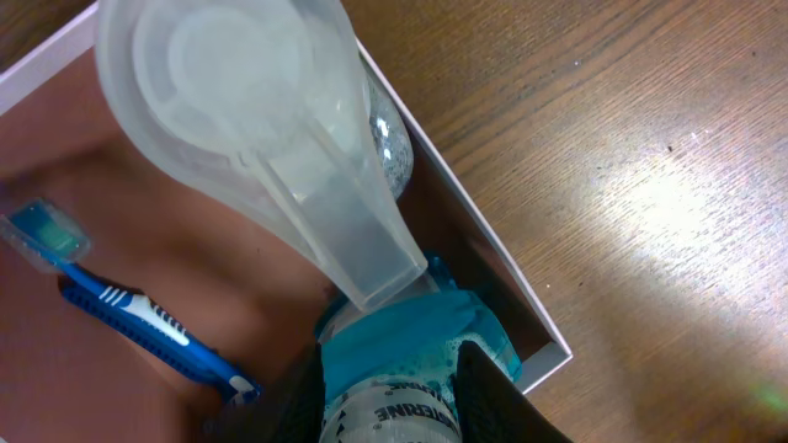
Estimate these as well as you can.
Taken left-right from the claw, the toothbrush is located 17.8 cm to the left.
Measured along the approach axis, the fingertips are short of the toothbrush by 10.5 cm.
